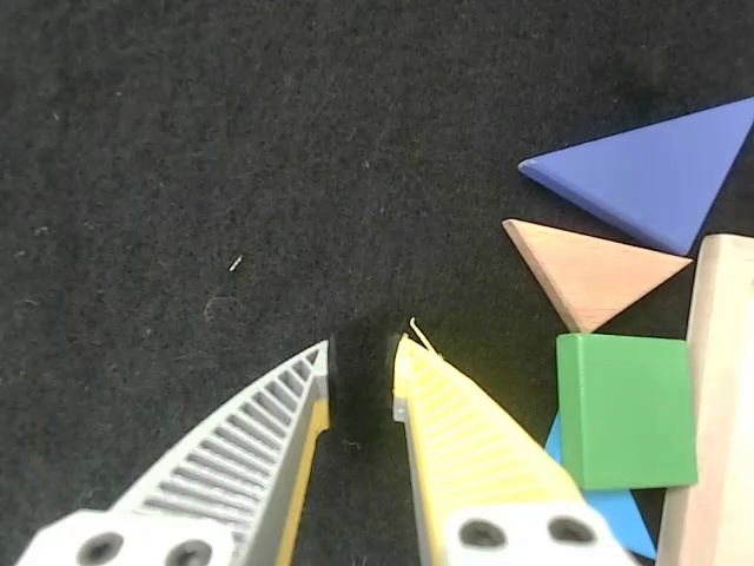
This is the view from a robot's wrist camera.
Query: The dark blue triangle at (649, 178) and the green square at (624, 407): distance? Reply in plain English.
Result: Going straight from the dark blue triangle at (649, 178) to the green square covers 5.8 cm.
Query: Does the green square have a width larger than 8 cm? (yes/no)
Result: no
